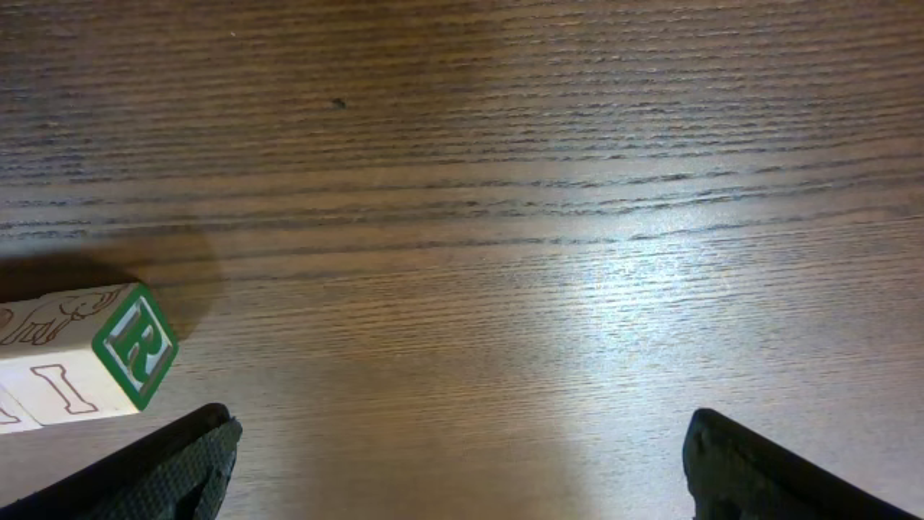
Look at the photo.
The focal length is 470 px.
end effector advance needed to reach the pale-wood lettered cube at 88,340	3.3 centimetres
L/R of the pale-wood lettered cube at 88,340 w.r.t. gripper	Left
